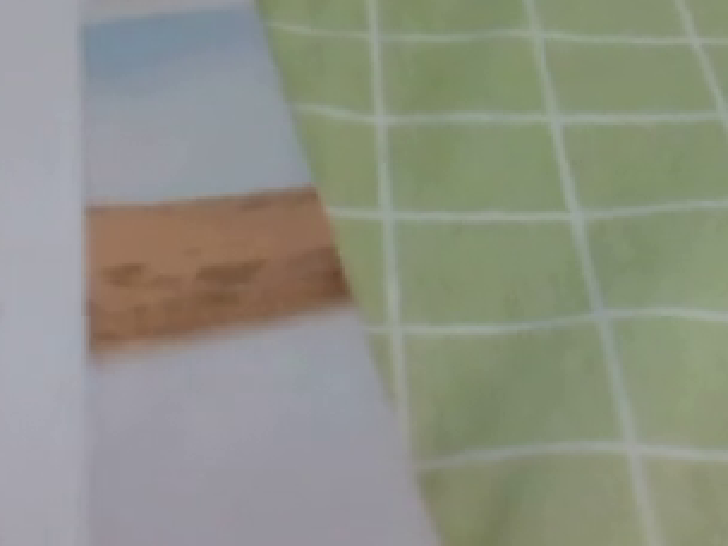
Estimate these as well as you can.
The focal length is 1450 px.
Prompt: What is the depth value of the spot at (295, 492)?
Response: Depth: 304 mm.

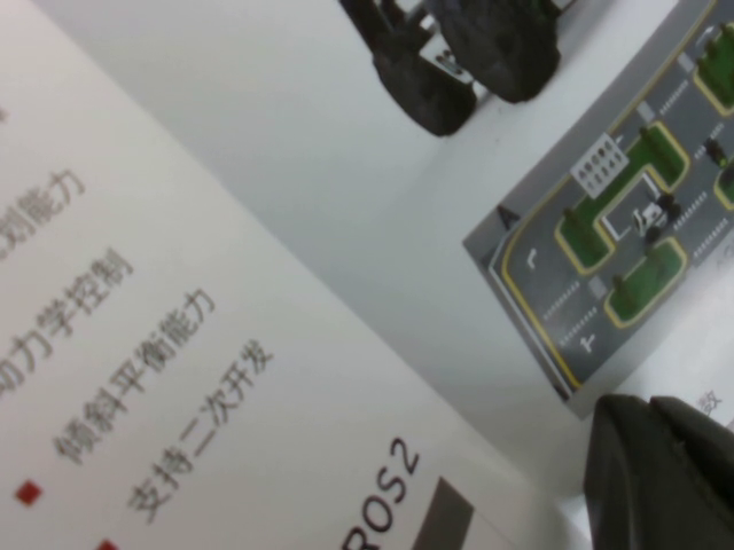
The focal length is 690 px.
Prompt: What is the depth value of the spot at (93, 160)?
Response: Depth: 103 mm.

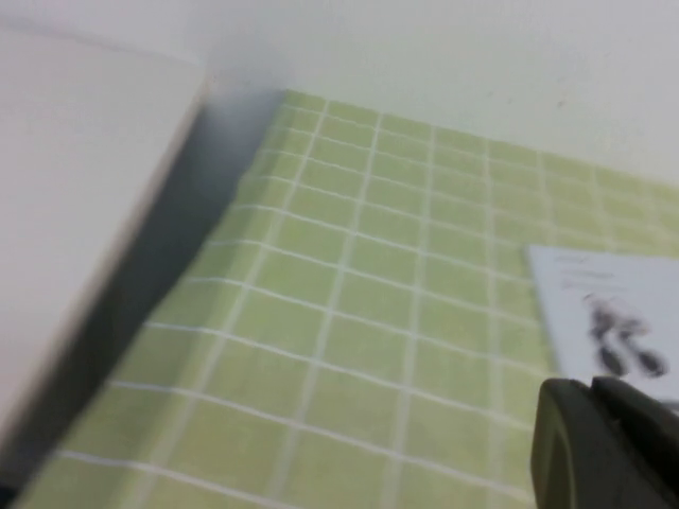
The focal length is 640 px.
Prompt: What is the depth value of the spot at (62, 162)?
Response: Depth: 386 mm.

